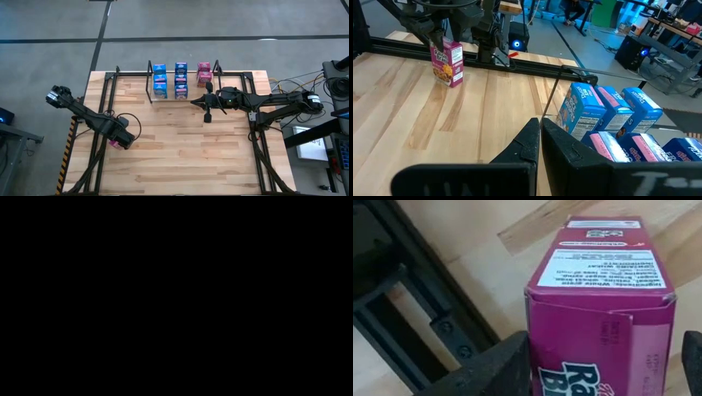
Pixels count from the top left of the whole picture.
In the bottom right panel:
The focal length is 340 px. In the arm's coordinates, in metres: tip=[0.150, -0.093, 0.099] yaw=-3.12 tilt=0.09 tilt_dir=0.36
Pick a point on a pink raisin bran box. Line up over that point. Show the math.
Pink raisin bran box: at (601, 319)
Going straight down, the gripper lands at: (608, 345)
Gap right in the image ≈ -0.003 m
Gap up in the image ≈ 0.017 m
Image right, in the arm's axes = (cos(yaw), sin(yaw)) = (cos(-3.12), sin(-3.12)) = (-1.000, -0.022)
Image up, in the arm's axes = (-sin(yaw), cos(yaw)) = (0.022, -1.000)
Move = gap right × image right + gap up × image up = -0.003 × (-1.000, -0.022) + 0.017 × (0.022, -1.000) = (0.003, -0.017) m
Goal = tip + move = (0.150, -0.093) + (0.003, -0.017) = (0.153, -0.110) m
Distance to move = √(0.003² + (-0.017)²) = 0.017 m
Lined up before the move (within 0.02 m)? 0.017 < 0.02, so yes
